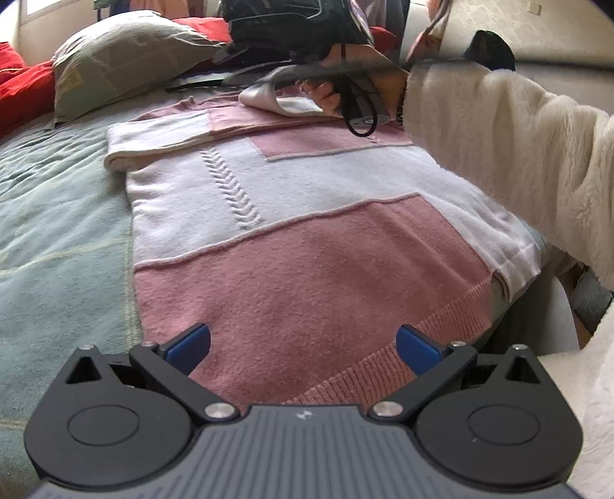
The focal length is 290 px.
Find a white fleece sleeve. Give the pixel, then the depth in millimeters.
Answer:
(499, 161), 181 millimeters

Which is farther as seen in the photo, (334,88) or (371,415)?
(334,88)

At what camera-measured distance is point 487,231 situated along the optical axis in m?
0.289

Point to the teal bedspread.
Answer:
[57, 214]

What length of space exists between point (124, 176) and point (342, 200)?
0.799 feet

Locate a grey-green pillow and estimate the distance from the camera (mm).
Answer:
(127, 57), 435 mm

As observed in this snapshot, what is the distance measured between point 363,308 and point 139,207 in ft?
0.696

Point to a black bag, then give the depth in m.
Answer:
[284, 23], 0.225 m

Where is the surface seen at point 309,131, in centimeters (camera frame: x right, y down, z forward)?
(0.7, -17.8, 37.1)

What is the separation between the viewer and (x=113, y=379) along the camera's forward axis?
65 millimetres

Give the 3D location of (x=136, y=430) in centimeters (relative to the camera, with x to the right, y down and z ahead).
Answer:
(-3.7, 3.8, 4.7)

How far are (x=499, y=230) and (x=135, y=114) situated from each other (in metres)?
0.622

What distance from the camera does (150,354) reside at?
0.083 metres

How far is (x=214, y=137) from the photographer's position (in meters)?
0.323

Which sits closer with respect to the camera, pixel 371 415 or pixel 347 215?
pixel 371 415

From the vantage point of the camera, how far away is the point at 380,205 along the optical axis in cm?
27.2

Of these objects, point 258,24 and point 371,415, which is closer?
point 371,415

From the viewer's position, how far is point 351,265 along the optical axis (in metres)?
0.222

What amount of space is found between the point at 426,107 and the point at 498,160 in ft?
0.260

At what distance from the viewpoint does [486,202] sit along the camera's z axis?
333mm

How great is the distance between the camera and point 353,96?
0.247m
